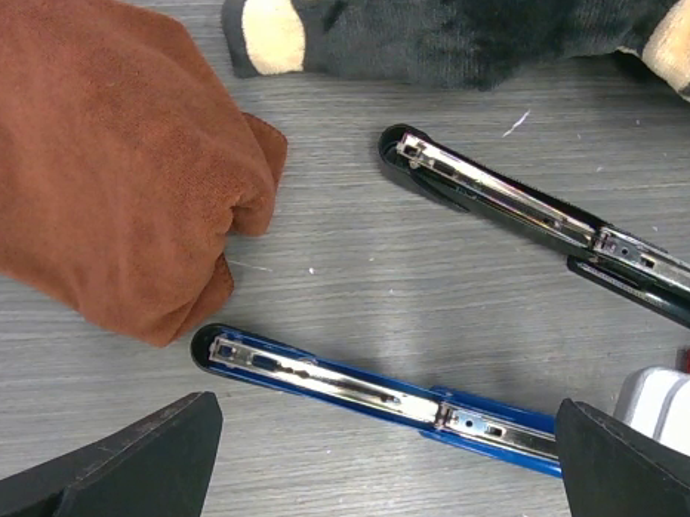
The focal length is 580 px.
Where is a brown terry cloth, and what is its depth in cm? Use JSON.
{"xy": [108, 163], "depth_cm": 25.6}
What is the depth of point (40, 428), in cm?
32.1
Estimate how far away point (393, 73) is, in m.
0.306
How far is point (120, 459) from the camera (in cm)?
9.6
